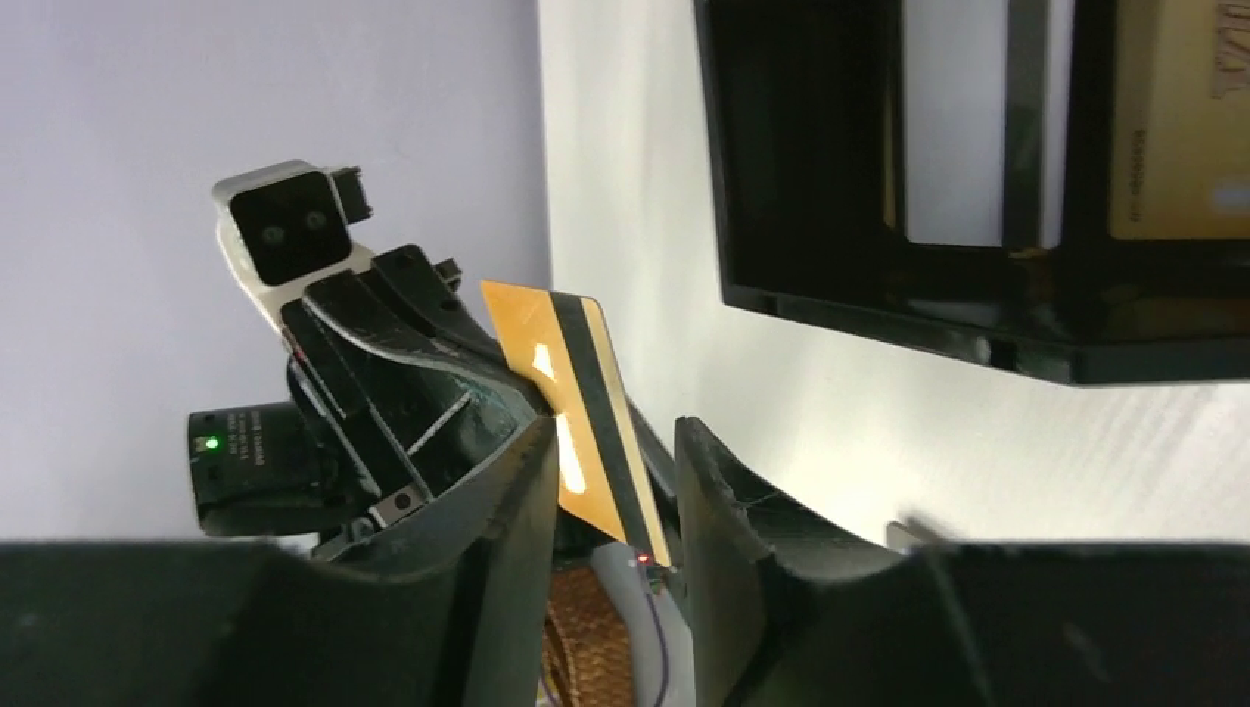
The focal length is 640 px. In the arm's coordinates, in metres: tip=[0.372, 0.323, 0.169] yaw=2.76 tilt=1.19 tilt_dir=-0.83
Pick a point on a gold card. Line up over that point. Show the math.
Gold card: at (1182, 37)
Where the gripper would land: (1059, 317)
Error right in the picture ≈ 0.009 m
Error up in the picture ≈ 0.082 m
Picture right, in the arm's axes = (cos(yaw), sin(yaw)) = (cos(2.76), sin(2.76)) = (-0.928, 0.372)
Picture up, in the arm's axes = (-sin(yaw), cos(yaw)) = (-0.372, -0.928)
Move = error right × picture right + error up × picture up = 0.009 × (-0.928, 0.372) + 0.082 × (-0.372, -0.928) = (-0.039, -0.073) m
Goal = tip + move = (0.372, 0.323) + (-0.039, -0.073) = (0.333, 0.250) m
Length of the move = √((-0.039)² + (-0.073)²) = 0.083 m
Lined up to begin with (within 0.02 m)? 0.083 ≥ 0.02, so no
